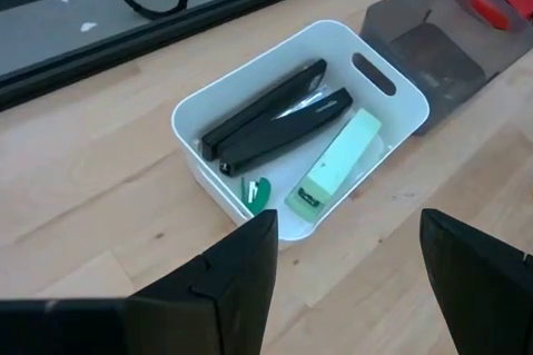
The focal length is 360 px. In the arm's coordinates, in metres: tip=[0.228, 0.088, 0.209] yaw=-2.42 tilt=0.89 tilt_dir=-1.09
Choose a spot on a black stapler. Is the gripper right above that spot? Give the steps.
Black stapler: pixel (263, 130)
Spot straight below the gripper: (255, 305)
Error right in the image ~ -0.009 m (as if seen from straight overhead; perspective puts the point's pixel right of the landing spot)
Error up in the image ~ 0.140 m
Image right, in the arm's axes = (cos(yaw), sin(yaw)) = (cos(-2.42), sin(-2.42)) = (-0.751, -0.661)
Image up, in the arm's axes = (-sin(yaw), cos(yaw)) = (0.661, -0.751)
Move = error right * image right + error up * image up = -0.009 * (-0.751, -0.661) + 0.140 * (0.661, -0.751) = (0.099, -0.099) m
Target = tip + move = (0.228, 0.088) + (0.099, -0.099) = (0.327, -0.011) m
Distance to move = sqrt(0.099**2 + (-0.099)**2) = 0.140 m
Lined up (within 0.02 m)? 0.140 >= 0.02, so no
